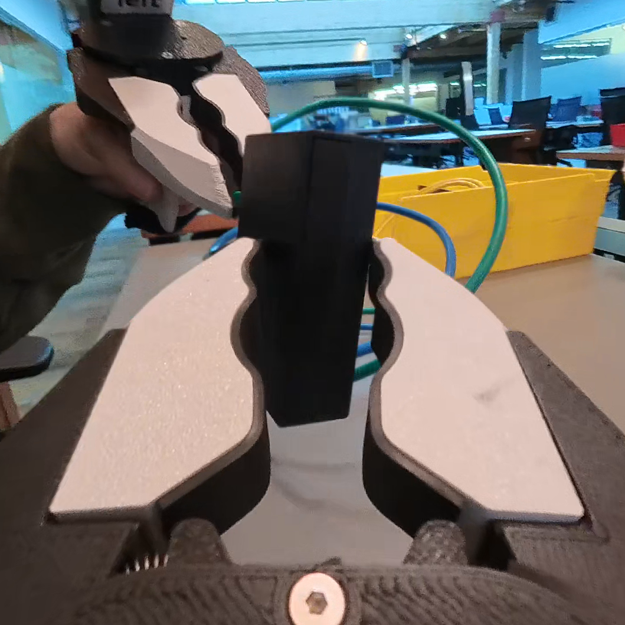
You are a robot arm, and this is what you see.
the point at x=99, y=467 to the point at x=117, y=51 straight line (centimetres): 22.3
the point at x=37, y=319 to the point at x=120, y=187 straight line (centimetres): 12.9
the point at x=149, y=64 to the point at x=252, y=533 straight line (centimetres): 23.0
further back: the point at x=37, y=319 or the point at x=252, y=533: point at x=37, y=319
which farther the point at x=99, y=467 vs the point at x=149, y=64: point at x=149, y=64
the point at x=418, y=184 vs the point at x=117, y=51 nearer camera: point at x=117, y=51
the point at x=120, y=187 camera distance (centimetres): 27.8
